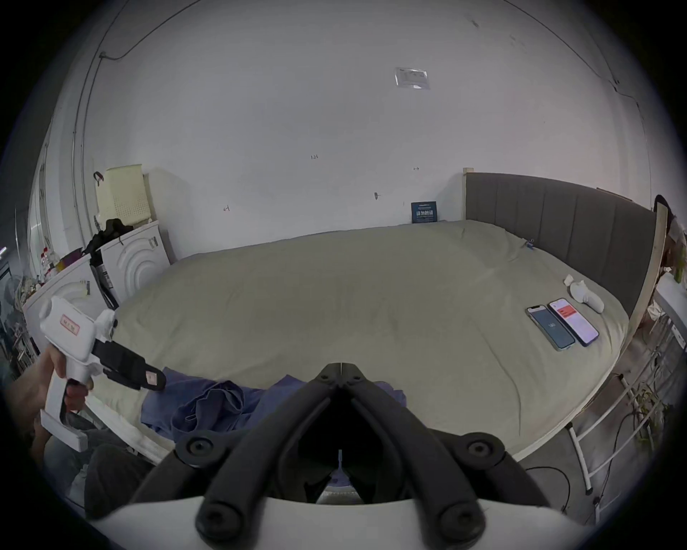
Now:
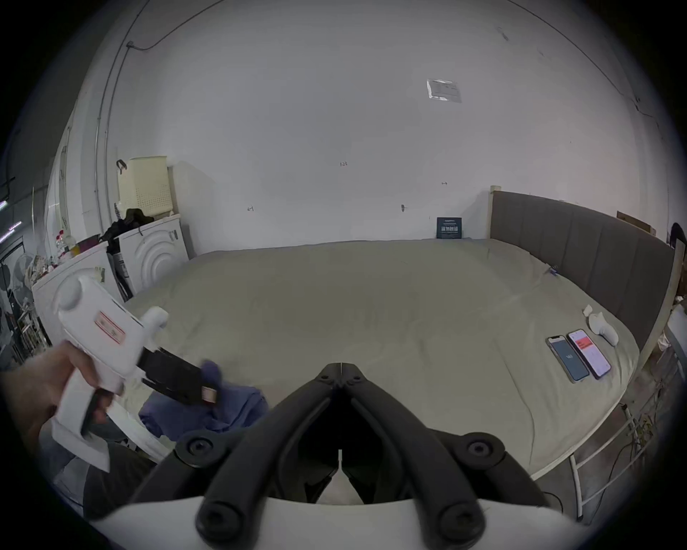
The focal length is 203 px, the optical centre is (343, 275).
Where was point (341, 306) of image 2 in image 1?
[315, 292]
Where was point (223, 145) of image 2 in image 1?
[196, 148]
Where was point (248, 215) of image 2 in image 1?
[224, 215]
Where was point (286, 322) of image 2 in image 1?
[262, 312]
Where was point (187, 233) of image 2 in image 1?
[167, 239]
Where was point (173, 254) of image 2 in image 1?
[154, 260]
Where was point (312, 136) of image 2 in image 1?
[283, 132]
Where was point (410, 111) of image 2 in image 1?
[378, 100]
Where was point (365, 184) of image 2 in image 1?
[338, 175]
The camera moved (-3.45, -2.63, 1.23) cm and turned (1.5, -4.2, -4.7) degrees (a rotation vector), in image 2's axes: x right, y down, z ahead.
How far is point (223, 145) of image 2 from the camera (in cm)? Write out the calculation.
Same point in image 1: (196, 148)
Lens distortion: too large to triangulate
Depth ≈ 104.6 cm
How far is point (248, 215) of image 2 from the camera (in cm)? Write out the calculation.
Same point in image 1: (224, 215)
Lens distortion: too large to triangulate
Depth ≈ 124.1 cm
